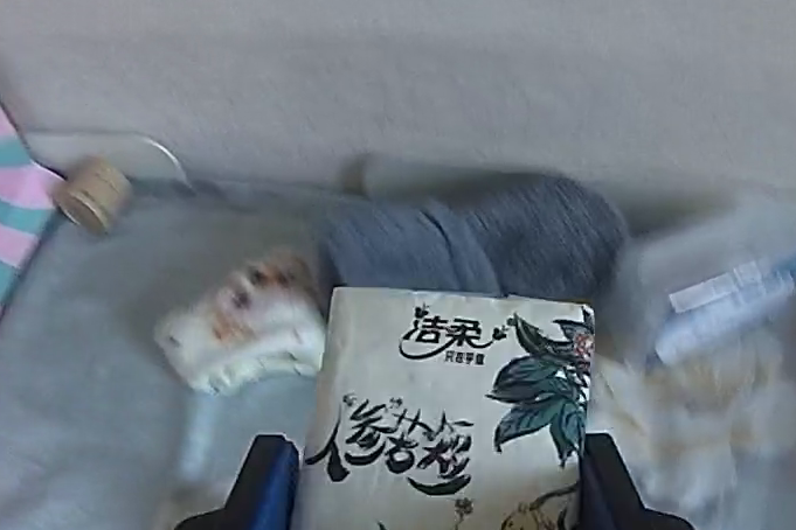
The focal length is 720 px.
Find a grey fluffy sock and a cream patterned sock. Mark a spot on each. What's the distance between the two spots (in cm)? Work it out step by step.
Grey fluffy sock: pixel (475, 223), depth: about 27.8 cm
Cream patterned sock: pixel (239, 326), depth: about 28.4 cm
Offset in the image plane: about 10.3 cm
Depth offset = 28.4 - 27.8 = 0.6 cm
Distance = sqrt(offset in the image plane^2 + depth offset^2) = sqrt(10.3^2 + 0.6^2) = 10.3 cm
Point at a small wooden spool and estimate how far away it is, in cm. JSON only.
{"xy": [92, 193], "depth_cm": 34.7}
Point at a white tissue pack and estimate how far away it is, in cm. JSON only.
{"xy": [450, 455], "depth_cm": 10.8}
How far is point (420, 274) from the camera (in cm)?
26.6
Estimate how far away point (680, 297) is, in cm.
26.4
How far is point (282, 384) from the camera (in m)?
0.30
